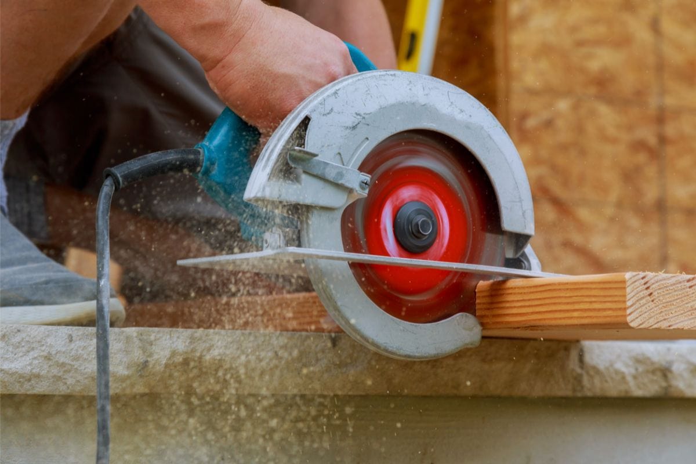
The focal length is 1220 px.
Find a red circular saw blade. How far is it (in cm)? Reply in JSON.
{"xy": [453, 217], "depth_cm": 115.8}
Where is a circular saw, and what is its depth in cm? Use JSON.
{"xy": [393, 209], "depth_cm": 114.0}
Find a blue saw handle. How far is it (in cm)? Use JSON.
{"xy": [237, 167], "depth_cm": 118.8}
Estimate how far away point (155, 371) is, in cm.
108.3
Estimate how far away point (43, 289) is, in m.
1.231
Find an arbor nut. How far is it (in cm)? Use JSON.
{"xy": [415, 227], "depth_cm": 112.6}
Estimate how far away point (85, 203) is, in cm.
176.0
